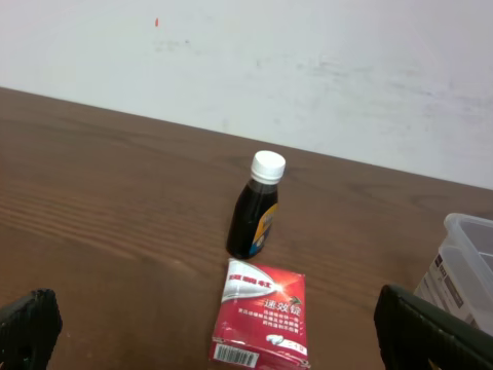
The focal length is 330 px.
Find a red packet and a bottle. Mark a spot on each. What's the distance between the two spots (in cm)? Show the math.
Red packet: at (259, 337), depth ≈ 23.6 cm
Bottle: at (256, 206), depth ≈ 32.0 cm
Difference across the image ≈ 8.9 cm
Depth difference = 32.0 - 23.6 = 8.4 cm
Total distance = sqrt(difference across the image^2 + depth difference^2) = sqrt(8.9^2 + 8.4^2) = 12.2 cm
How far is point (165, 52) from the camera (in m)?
0.551
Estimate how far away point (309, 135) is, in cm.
58.3
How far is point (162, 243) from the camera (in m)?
0.354
